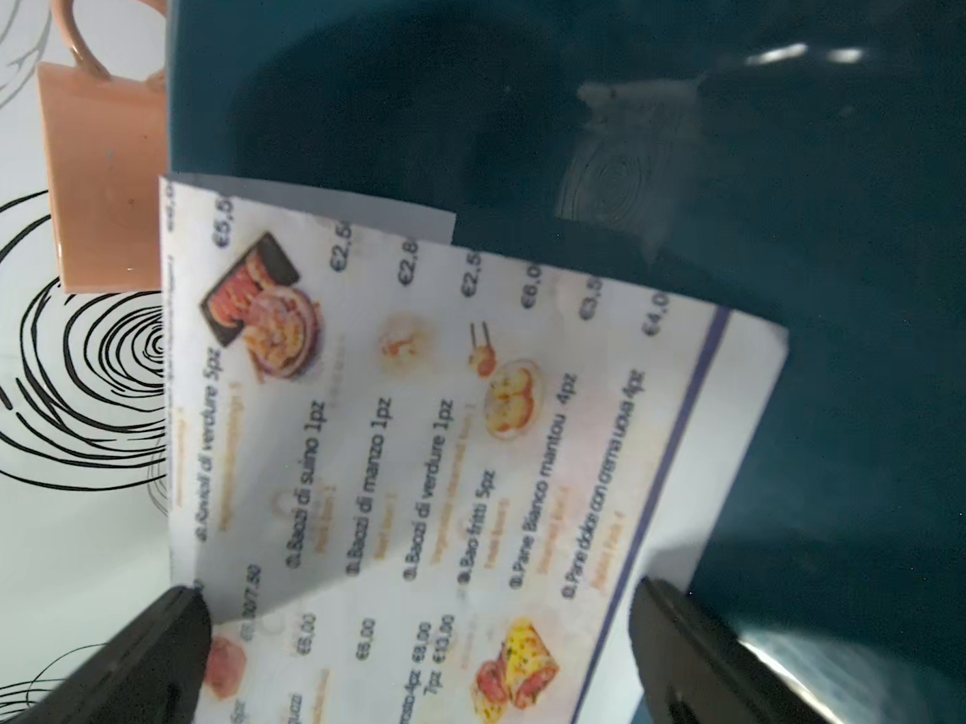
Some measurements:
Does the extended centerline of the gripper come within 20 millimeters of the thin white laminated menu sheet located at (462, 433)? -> no
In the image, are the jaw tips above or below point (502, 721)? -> above
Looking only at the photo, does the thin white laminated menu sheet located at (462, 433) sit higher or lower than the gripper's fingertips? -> higher
